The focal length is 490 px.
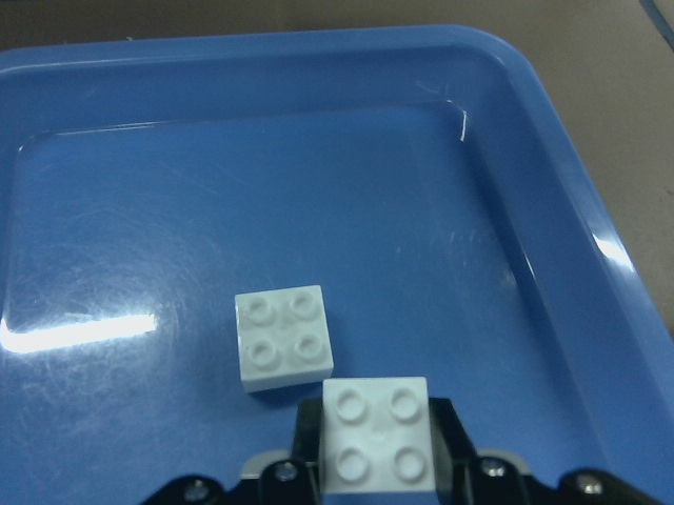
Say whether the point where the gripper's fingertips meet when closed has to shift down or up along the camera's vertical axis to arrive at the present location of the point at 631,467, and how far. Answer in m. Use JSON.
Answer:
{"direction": "down", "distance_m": 0.019}

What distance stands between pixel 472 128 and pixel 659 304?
0.119m

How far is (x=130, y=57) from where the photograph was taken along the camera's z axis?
21.7 centimetres

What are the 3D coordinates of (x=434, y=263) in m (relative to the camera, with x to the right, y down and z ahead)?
(0.042, 0.005, 0.216)

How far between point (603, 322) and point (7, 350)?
0.733 ft

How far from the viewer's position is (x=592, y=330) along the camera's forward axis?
0.189m

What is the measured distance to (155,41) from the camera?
0.222 meters

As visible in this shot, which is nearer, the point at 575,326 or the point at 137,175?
the point at 575,326

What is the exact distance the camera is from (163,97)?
23.1cm

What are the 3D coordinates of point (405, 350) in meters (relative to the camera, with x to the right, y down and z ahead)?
(0.027, 0.039, 0.196)

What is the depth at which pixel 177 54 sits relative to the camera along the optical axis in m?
0.220

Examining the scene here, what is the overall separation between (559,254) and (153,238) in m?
0.171

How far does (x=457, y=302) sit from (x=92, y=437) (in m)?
0.148

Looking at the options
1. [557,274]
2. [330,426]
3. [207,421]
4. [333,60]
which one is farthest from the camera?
[333,60]

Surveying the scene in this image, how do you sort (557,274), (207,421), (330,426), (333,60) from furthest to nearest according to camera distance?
(333,60) → (557,274) → (207,421) → (330,426)

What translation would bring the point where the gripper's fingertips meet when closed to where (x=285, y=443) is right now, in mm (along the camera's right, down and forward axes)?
(-31, 11, 15)

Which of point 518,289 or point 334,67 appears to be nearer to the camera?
point 518,289

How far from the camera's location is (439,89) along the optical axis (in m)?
0.257

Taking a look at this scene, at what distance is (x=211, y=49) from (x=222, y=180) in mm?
60

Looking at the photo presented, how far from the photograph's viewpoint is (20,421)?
0.171 metres

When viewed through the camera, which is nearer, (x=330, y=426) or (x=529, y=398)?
(x=330, y=426)

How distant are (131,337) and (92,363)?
1.6 centimetres

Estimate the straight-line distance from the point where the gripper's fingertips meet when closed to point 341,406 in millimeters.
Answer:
19

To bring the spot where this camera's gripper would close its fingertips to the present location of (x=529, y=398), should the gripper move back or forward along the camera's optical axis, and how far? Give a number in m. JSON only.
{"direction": "forward", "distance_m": 0.031}

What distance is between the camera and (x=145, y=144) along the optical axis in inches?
9.14

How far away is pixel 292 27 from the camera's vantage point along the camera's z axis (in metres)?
0.280

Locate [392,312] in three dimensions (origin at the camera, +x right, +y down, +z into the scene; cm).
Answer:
(2.2, 2.5, 20.3)
